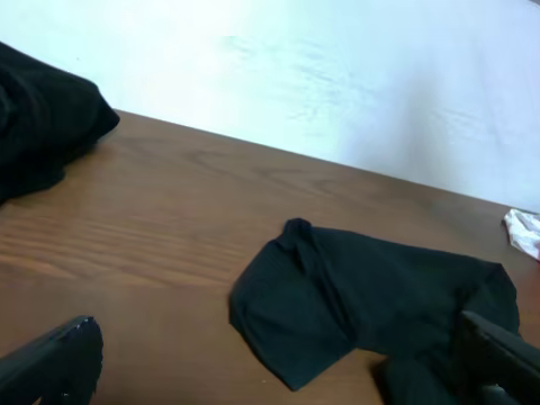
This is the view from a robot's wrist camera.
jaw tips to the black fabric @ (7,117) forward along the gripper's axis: 24.2 cm
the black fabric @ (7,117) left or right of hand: Left
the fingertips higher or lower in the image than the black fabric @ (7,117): Lower
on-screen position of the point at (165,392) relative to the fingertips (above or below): Below
